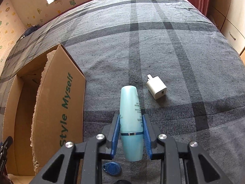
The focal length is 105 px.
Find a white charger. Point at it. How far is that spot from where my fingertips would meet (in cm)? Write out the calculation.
Where the fingertips would meet: at (132, 118), depth: about 12.9 cm
White charger: at (156, 87), depth: about 17.5 cm
Ahead = object depth - fingertip depth = 17.5 - 12.9 = 4.6 cm
Right of the fingertips: about 4.2 cm
Down from the fingertips: about -4.0 cm
Straight-line distance = sqrt(ahead^2 + right^2 + down^2) = sqrt(4.6^2 + 4.2^2 + (-4.0)^2) = 7.4 cm
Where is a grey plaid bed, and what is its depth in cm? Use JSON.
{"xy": [167, 48], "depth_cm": 23.9}
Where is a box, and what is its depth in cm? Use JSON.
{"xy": [62, 108], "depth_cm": 13.3}
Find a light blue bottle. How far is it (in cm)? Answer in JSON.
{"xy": [131, 118], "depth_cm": 10.7}
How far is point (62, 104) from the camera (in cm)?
13.4
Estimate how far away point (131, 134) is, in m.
0.101
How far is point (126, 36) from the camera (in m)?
0.283
